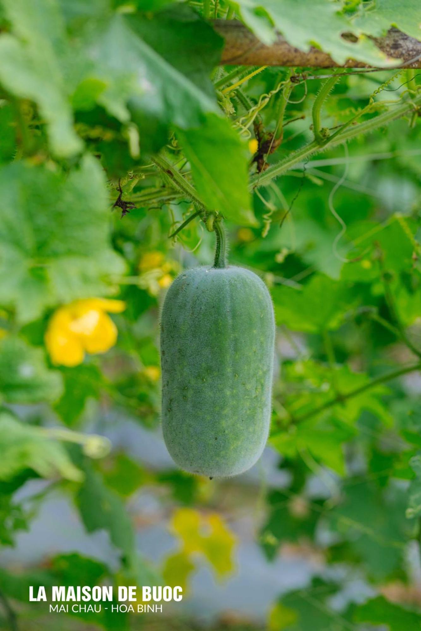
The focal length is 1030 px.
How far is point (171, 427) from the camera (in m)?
0.908
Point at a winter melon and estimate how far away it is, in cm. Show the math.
Pixel: (217, 370)
Edge pixels: (213, 476), (221, 264)
Span in pixels = √((221 − 213)² + (476 − 264)²) = 212 px
True span ≈ 18.4 cm
Depth = focal length × true span ÷ span in pixels = 1030 × 18.4 ÷ 212 = 89.4 cm
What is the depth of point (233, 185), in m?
0.772
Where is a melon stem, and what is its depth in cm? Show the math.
Pixel: (220, 246)
Edge pixels: (219, 220), (220, 268)
Span in pixels = √((220 − 219)² + (268 − 220)²) = 48 px
True span ≈ 4.4 cm
Depth = focal length × true span ÷ span in pixels = 1030 × 4.4 ÷ 48 = 94.4 cm
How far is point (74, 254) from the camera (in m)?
0.675
